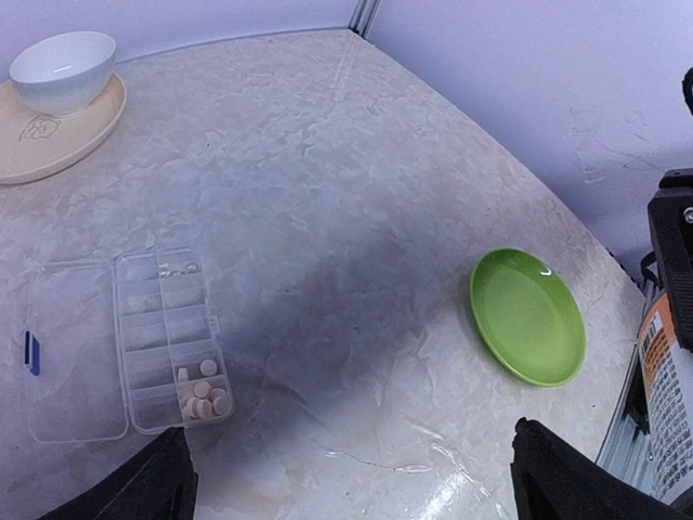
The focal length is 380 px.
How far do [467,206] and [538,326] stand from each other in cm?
16.0

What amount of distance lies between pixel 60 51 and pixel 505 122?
2.218 ft

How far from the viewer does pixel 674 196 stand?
105 millimetres

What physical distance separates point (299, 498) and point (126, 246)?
224mm

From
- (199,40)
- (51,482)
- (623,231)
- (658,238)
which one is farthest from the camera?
(623,231)

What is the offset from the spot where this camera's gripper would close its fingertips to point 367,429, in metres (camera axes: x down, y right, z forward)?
(0.067, 0.013, 0.154)

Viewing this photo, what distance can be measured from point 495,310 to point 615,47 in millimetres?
456

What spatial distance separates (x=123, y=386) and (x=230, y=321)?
90mm

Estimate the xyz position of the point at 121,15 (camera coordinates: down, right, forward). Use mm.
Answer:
(-319, -295, 367)

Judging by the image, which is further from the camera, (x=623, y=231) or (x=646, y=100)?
(x=623, y=231)

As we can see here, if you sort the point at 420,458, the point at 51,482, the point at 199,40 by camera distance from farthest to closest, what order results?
the point at 199,40 > the point at 420,458 > the point at 51,482

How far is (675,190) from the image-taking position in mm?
112

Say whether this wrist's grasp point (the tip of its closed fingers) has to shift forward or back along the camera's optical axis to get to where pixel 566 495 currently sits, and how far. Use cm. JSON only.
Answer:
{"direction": "back", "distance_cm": 3.1}

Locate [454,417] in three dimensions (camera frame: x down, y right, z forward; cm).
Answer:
(12.2, 8.2, 27.2)

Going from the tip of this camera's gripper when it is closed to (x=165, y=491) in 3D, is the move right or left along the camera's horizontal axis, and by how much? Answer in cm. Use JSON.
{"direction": "left", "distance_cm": 4.7}

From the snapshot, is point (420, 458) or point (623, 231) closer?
point (420, 458)

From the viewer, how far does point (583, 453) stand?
0.283m

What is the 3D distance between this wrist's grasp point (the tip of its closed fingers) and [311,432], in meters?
0.157

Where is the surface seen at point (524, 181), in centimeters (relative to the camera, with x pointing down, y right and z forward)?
(-11.5, 25.8, 51.0)

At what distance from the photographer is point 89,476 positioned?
171mm

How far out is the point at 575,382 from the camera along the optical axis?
1.073 ft

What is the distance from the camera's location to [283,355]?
0.261 m

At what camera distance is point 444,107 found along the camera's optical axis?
56.2 cm

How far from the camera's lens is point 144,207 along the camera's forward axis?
29.3 centimetres

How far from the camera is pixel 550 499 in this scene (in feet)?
0.234

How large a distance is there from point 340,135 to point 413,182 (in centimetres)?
9.9
